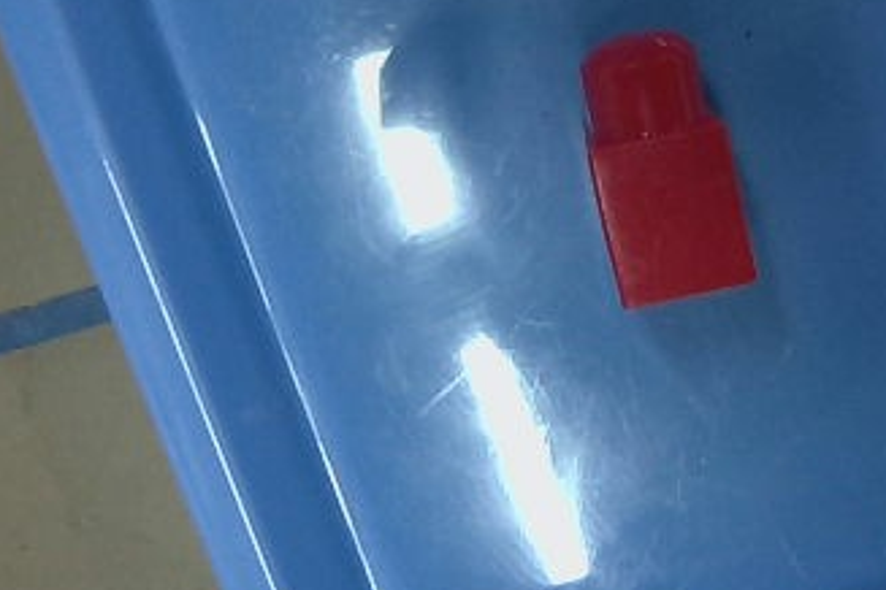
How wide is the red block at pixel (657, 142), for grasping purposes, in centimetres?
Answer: 3.1 centimetres.
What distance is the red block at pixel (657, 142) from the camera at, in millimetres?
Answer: 273 millimetres.
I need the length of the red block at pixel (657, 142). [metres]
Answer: 0.059 metres.
